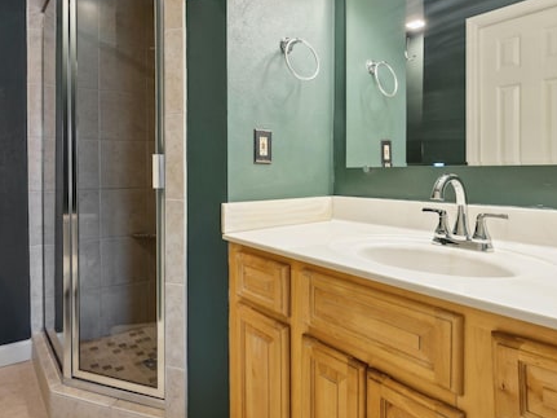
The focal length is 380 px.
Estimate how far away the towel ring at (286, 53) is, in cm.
146.6
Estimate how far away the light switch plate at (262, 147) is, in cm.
138.7
